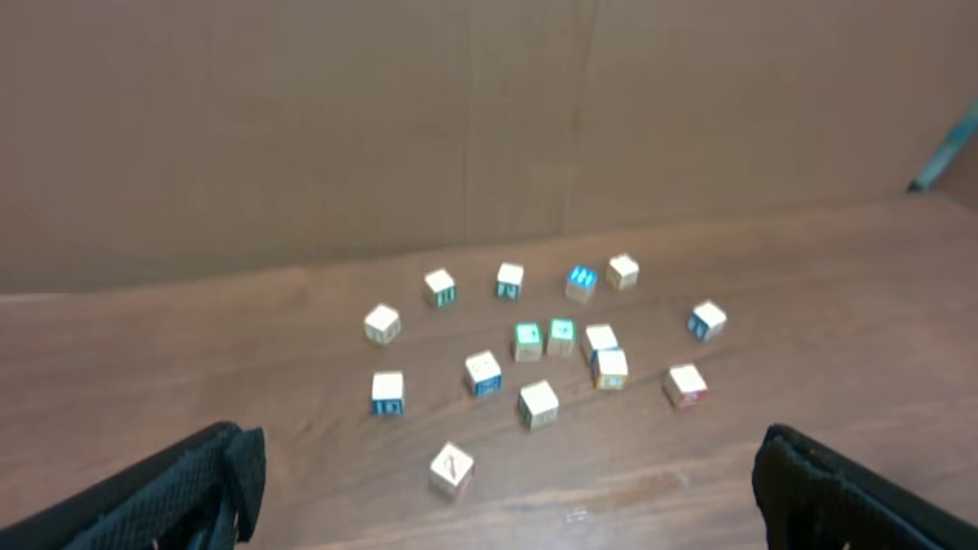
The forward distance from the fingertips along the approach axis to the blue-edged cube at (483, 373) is 14.2 in.
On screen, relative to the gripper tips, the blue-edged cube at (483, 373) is higher.
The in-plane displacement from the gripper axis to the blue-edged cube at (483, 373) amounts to 0.3 in to the left and 10.0 in down.
